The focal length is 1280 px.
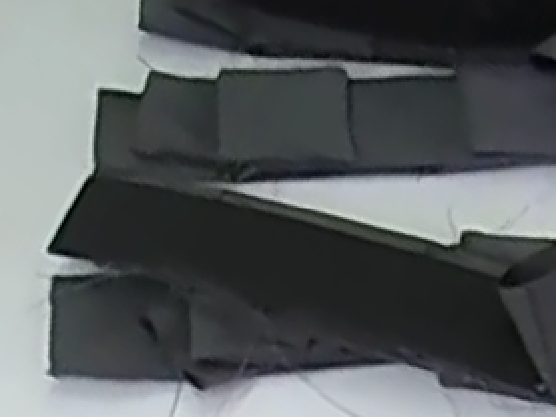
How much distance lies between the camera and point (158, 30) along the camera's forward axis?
562 millimetres

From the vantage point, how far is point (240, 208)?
48.6 centimetres

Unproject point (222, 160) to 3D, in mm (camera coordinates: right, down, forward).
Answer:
(-22, -19, 508)

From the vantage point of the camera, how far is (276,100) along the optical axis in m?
0.52

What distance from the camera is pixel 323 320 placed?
460 mm

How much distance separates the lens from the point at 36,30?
0.57 metres

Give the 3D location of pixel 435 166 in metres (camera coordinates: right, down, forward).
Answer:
(0.063, -0.017, 0.511)

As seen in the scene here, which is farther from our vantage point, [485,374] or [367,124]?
[367,124]

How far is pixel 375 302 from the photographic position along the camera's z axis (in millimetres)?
459

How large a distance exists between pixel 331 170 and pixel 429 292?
75mm

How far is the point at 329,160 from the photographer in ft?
1.68

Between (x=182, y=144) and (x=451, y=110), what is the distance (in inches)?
4.41

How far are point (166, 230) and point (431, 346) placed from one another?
0.11 meters

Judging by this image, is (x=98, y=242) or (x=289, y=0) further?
(x=289, y=0)

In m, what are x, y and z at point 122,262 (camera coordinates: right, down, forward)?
(-0.056, 0.019, 0.470)

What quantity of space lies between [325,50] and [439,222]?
11.0 cm

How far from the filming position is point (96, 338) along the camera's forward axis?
463 mm

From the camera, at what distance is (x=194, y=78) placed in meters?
0.54

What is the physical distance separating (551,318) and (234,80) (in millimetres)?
172

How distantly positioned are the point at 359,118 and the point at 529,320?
0.13 m
